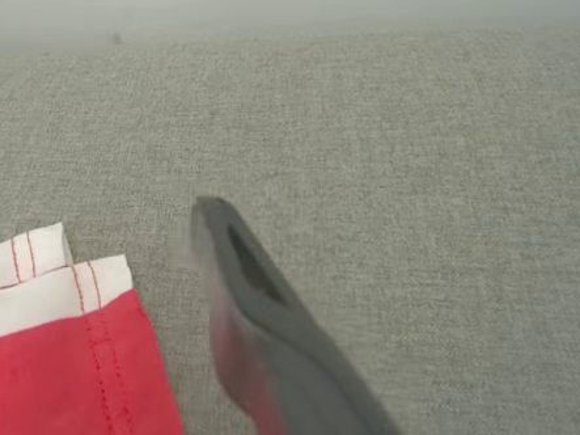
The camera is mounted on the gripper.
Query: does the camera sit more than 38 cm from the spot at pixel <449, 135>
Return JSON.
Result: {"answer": false}
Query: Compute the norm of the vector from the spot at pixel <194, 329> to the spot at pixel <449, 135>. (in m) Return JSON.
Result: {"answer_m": 0.112}
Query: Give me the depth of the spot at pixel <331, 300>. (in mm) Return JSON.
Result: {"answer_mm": 199}
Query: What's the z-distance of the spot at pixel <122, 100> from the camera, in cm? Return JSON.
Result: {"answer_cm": 25.4}
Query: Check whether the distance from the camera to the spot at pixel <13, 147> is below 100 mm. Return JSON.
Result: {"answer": false}
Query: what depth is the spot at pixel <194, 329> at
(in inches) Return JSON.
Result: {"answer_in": 7.5}
